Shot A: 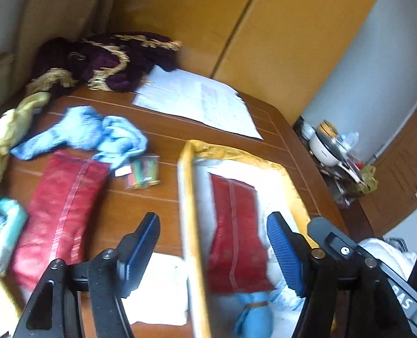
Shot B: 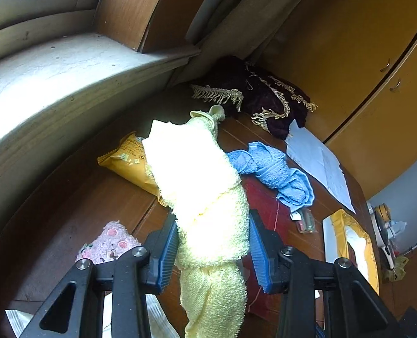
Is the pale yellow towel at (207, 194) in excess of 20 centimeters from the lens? No
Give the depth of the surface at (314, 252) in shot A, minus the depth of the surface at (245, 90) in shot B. -32.4 centimeters
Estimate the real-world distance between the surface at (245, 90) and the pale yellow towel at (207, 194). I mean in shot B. 35.7 centimeters
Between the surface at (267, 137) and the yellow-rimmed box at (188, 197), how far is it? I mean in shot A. 34.6 centimeters
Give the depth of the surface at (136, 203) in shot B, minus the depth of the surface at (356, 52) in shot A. -78.7 centimeters
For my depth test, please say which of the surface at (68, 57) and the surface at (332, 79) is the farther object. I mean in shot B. The surface at (332, 79)
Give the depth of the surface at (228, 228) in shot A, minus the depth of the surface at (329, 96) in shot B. -32.0 centimeters
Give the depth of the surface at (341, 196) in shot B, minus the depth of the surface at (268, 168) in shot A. 12.2 centimeters
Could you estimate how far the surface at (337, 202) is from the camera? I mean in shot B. 41.3 centimeters
